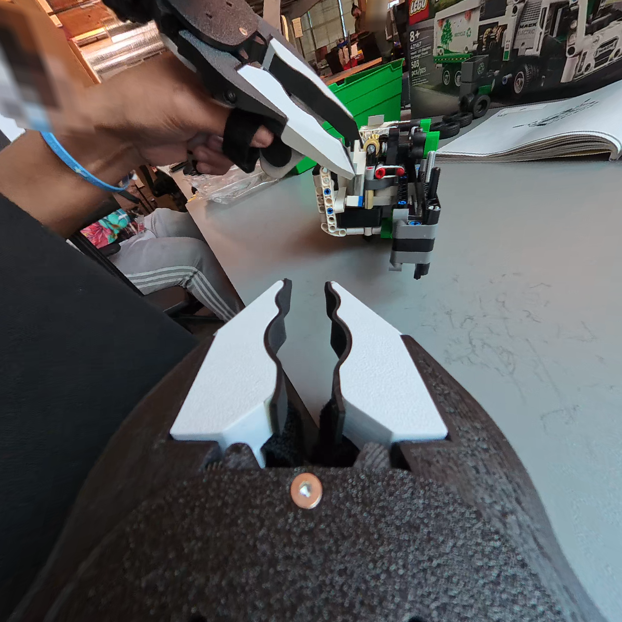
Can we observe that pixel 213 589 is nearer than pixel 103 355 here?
Yes

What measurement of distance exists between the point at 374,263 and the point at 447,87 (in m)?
0.472

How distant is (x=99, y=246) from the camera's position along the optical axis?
814 mm

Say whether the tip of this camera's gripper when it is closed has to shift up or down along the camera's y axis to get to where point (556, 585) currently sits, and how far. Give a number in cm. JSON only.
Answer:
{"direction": "down", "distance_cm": 5.9}

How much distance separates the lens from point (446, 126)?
415 mm

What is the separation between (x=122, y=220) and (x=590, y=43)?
1242 mm

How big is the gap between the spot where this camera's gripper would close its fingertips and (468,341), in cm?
9.9

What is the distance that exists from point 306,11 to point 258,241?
7221 millimetres

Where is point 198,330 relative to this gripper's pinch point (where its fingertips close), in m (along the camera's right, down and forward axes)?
(-0.605, 0.121, 1.256)

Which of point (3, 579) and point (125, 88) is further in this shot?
point (125, 88)

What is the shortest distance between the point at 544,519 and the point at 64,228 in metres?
0.364

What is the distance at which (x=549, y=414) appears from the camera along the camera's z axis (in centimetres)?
11.6

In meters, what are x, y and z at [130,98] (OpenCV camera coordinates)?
(-0.129, -0.153, 0.187)

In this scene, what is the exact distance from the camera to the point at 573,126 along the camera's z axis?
25.6 cm

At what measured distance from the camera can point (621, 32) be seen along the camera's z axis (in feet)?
1.001

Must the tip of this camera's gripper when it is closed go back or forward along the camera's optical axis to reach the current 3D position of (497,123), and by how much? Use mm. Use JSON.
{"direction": "forward", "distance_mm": 219}

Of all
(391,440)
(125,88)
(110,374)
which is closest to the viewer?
(391,440)

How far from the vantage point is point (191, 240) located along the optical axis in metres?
0.860

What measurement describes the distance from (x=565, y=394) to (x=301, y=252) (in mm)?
243

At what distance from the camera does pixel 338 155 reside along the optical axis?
0.199m

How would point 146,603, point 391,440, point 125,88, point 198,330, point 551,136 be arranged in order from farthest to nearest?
point 198,330, point 551,136, point 125,88, point 391,440, point 146,603

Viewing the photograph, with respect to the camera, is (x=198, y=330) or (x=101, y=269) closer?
(x=101, y=269)

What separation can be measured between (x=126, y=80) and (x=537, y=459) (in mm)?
327

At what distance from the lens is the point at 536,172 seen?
0.845ft

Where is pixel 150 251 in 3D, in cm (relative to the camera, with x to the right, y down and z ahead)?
(-50.2, -18.5, 81.5)

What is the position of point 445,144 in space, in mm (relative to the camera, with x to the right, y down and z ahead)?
(203, -249, 392)

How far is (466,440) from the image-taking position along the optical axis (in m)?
0.062
